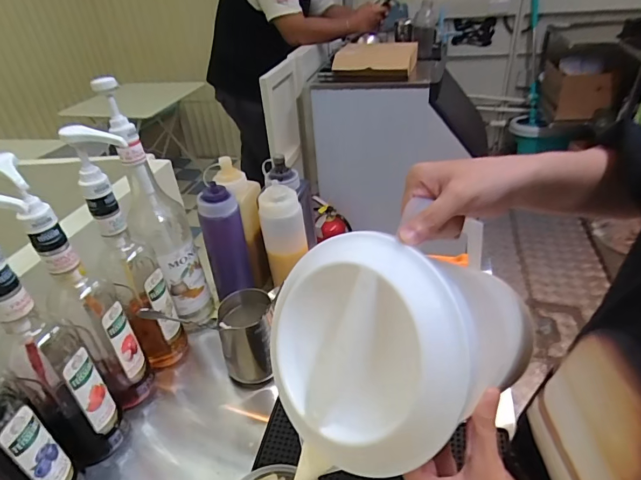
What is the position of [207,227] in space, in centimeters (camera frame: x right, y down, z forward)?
(-17.1, -1.9, 62.1)

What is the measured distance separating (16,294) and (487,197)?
17.11 inches

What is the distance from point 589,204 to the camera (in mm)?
347

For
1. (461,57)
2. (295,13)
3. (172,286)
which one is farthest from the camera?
(461,57)

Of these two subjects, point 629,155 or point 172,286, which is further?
point 172,286

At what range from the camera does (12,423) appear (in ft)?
1.285

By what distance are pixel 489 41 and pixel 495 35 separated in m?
0.039

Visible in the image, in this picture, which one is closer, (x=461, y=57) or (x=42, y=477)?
(x=42, y=477)

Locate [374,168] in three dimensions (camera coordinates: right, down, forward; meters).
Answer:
(0.210, -0.279, 1.593)

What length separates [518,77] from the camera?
2.356 metres

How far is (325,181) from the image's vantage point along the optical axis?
1641 millimetres

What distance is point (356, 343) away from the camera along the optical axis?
278 millimetres

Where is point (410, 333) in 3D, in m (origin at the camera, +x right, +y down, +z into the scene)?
(0.055, 0.058, 0.252)

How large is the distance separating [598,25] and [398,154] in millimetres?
1228

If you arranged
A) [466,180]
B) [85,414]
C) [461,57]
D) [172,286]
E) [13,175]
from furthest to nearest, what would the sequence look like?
[461,57] > [172,286] > [85,414] > [13,175] > [466,180]

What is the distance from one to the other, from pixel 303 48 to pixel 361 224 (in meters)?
0.744

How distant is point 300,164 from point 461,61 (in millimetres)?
1285

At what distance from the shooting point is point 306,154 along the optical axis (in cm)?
163.6

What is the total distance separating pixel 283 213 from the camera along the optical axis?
59.3cm

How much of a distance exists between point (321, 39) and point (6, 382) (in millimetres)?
1523

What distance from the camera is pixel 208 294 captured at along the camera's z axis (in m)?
0.695

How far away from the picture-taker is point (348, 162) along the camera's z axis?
158.5 centimetres

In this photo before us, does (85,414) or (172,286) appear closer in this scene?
(85,414)
